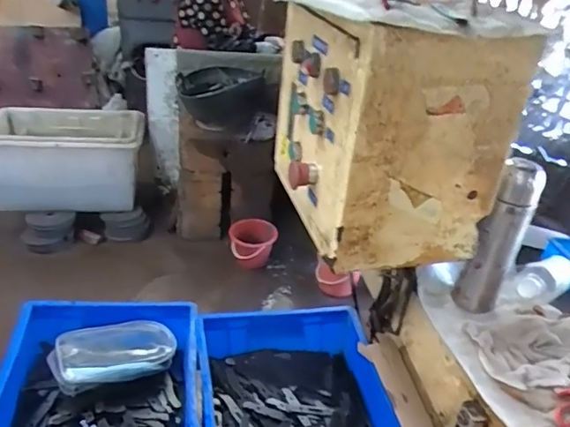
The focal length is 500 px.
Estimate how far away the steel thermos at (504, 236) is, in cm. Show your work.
Edges: (529, 159), (467, 311)
True span across the line of sight ≈ 24.1 cm
Span in the image = √((529 − 467)² + (311 − 159)²) = 164 px
Depth = focal length × true span / span in the image = 500 × 24.1 / 164 = 73.5 cm
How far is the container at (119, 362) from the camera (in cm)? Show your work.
Edges: (49, 368), (175, 336)
True span across the line of sight ≈ 22.6 cm
Span in the image = √((175 − 49)² + (368 − 336)²) = 130 px
Depth = focal length × true span / span in the image = 500 × 22.6 / 130 = 86.9 cm
